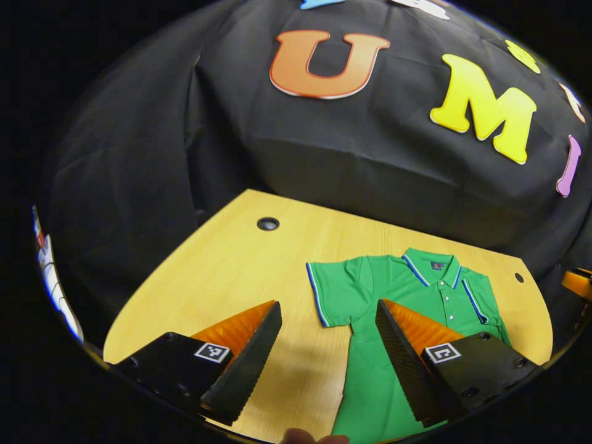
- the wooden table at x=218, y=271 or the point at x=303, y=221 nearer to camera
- The wooden table at x=218, y=271
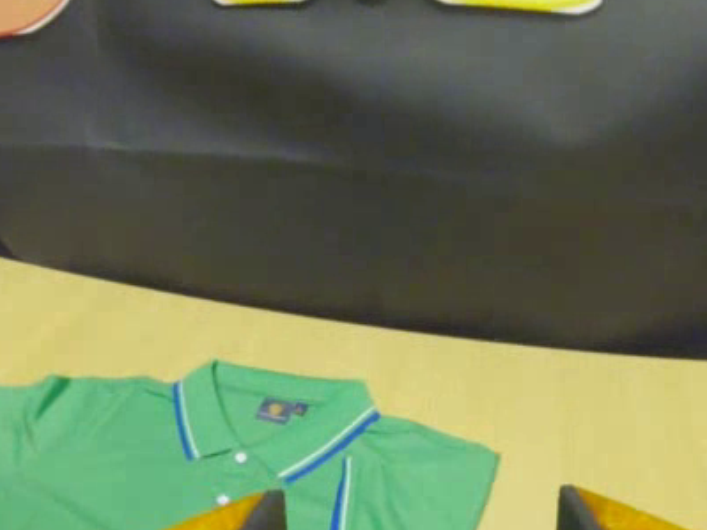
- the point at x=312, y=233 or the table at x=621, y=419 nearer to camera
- The table at x=621, y=419
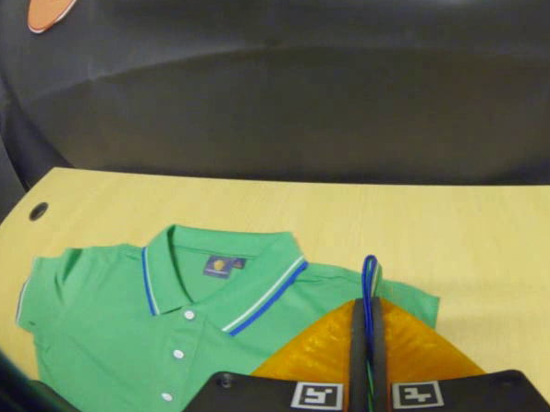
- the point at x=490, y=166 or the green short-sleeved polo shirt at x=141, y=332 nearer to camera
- The green short-sleeved polo shirt at x=141, y=332
